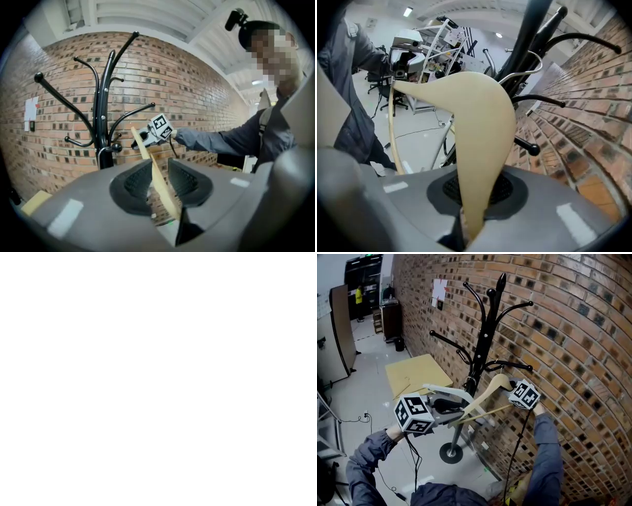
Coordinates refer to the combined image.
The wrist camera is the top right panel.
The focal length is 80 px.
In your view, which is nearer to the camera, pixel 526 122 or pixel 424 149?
pixel 526 122

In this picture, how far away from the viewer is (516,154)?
1.426 ft

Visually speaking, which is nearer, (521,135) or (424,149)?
(521,135)

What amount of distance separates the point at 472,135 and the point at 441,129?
192.1 cm

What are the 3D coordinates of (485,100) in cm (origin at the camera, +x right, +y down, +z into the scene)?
(0.9, -2.2, 6.5)

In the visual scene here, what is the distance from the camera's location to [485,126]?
66 mm

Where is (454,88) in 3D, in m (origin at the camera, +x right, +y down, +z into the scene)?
(-0.018, -0.034, 0.067)

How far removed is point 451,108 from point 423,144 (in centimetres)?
167.0

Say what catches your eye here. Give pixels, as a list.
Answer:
- pole [531,28]

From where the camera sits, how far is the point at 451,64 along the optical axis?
144.6 cm

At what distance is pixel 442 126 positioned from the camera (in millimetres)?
1902

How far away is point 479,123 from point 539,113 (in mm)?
742

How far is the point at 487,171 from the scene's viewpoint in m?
0.066

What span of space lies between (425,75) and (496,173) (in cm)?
205.9

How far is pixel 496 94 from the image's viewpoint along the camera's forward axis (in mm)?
65

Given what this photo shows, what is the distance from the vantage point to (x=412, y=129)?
4.763ft

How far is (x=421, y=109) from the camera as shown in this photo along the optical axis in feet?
6.026
